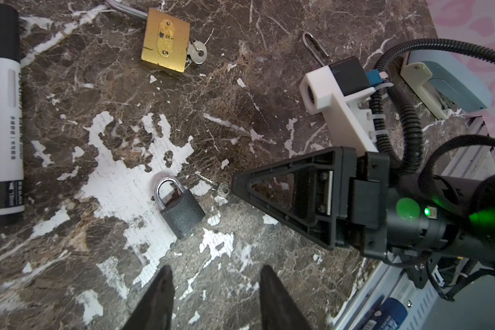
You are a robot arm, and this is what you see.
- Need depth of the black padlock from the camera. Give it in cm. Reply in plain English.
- The depth of the black padlock is 20 cm.
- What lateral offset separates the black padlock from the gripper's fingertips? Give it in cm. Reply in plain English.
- The left-right offset of the black padlock with respect to the end effector is 3 cm to the left.
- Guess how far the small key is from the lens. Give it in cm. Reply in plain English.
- Relative to the camera, the small key sits at a depth of 23 cm.
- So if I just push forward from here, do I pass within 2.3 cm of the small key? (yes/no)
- No
